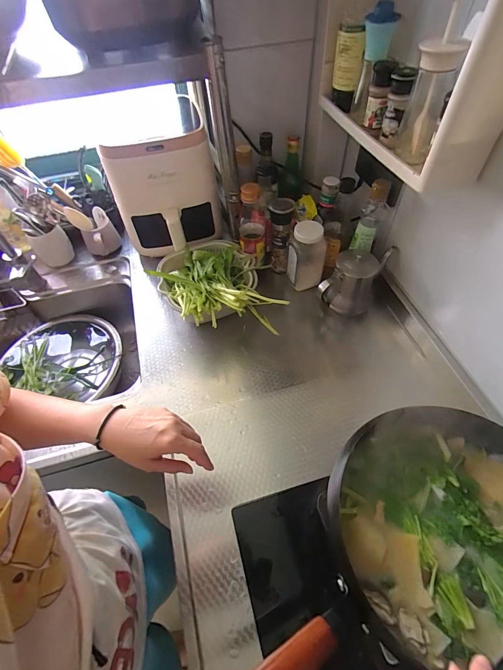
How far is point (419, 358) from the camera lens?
69.0 cm

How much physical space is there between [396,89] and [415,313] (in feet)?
1.365

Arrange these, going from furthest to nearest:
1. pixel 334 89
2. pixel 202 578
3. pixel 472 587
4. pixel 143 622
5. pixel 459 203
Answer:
pixel 202 578 > pixel 334 89 > pixel 459 203 > pixel 143 622 > pixel 472 587

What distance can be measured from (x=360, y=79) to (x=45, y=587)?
2.717 ft

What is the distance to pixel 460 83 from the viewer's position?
1.296 ft

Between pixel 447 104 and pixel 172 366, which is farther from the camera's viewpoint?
pixel 172 366

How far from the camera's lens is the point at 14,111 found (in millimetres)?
862

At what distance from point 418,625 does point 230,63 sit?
1023 millimetres

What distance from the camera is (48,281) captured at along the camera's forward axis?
0.856 metres

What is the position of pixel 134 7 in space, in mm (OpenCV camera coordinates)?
(-170, -476, 469)

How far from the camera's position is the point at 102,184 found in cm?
81.9

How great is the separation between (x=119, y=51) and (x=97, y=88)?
71mm

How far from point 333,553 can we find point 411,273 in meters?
0.554

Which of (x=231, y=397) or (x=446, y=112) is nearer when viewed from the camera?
(x=446, y=112)

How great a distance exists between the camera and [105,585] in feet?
1.251

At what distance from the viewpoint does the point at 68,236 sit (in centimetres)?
87.5

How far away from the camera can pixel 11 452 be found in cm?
29.4

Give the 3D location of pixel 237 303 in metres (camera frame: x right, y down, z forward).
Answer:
(-0.026, -0.060, 0.622)

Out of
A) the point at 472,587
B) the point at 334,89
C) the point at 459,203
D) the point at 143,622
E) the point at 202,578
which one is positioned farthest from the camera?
the point at 202,578

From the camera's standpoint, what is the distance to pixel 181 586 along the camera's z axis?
1.563ft

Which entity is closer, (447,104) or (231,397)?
(447,104)

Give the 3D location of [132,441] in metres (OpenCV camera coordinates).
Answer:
(-0.138, 0.123, 0.374)

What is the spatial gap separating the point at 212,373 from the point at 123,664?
438mm
